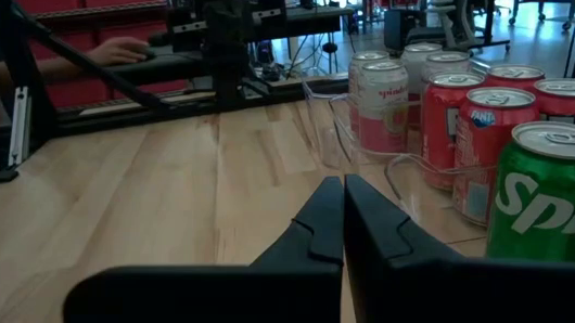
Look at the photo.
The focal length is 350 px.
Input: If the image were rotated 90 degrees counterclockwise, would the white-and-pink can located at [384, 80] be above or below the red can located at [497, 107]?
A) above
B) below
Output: B) below
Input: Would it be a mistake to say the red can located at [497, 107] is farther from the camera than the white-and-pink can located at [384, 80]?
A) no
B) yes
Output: B) yes
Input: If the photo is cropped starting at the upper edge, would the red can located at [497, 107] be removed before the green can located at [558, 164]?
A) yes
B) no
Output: A) yes
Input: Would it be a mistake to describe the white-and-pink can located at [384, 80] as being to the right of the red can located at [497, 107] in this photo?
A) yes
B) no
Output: A) yes
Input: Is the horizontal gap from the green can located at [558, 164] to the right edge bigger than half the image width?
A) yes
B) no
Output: B) no
